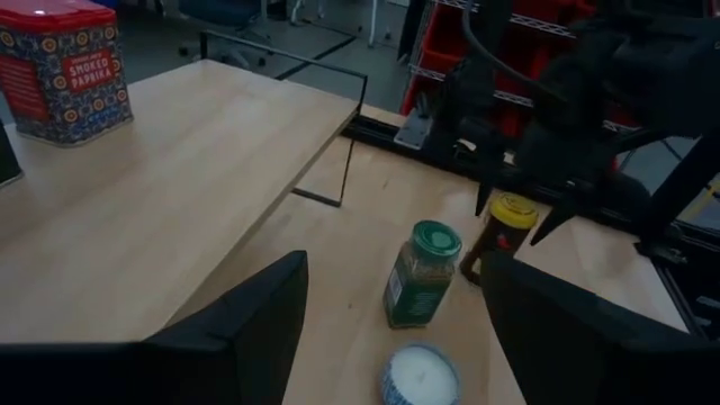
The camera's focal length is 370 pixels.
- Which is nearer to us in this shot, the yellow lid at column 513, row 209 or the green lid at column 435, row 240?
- the green lid
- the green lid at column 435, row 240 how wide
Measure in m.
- approximately 0.044 m
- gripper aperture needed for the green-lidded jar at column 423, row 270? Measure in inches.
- approximately 2.0 in
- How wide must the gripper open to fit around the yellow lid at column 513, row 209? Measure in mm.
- approximately 47 mm
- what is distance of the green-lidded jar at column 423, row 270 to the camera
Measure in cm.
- approximately 31.4 cm
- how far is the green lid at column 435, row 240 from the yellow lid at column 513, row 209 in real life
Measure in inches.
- approximately 4.5 in
